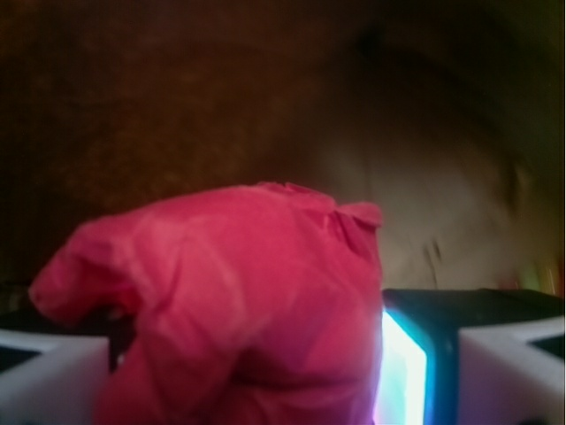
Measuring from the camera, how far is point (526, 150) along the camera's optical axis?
115mm

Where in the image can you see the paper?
(240, 300)

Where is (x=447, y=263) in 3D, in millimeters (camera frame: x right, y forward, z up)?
(72, 116, -19)

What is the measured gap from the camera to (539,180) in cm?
11.3

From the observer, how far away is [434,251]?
117mm

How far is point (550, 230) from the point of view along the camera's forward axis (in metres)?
0.109

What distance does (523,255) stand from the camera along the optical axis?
0.110 metres

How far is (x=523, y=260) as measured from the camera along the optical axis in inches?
4.31

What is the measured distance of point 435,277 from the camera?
0.377 feet

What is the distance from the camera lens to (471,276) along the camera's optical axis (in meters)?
0.113
